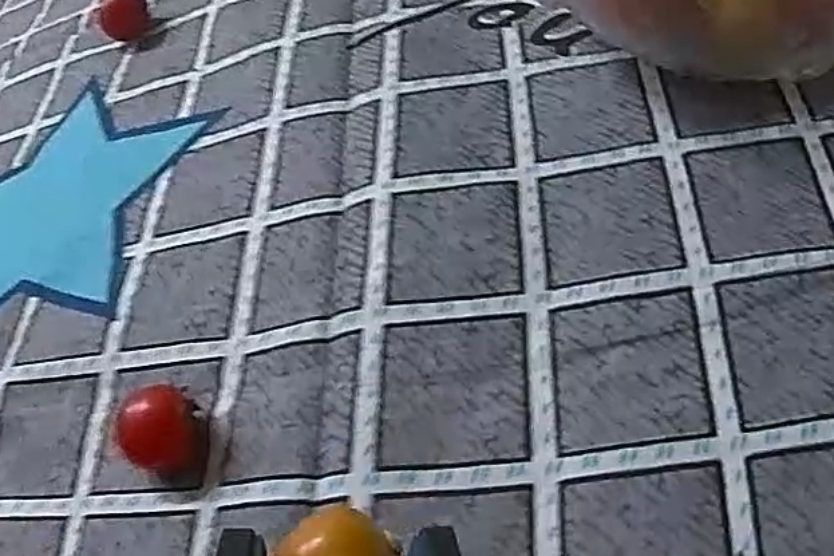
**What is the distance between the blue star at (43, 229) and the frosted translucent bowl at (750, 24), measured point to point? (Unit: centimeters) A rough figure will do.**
23 cm.

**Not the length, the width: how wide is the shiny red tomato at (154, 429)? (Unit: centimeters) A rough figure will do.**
2 cm.

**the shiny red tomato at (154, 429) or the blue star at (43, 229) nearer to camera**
The shiny red tomato.

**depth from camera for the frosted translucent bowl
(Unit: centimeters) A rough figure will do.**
17 cm.

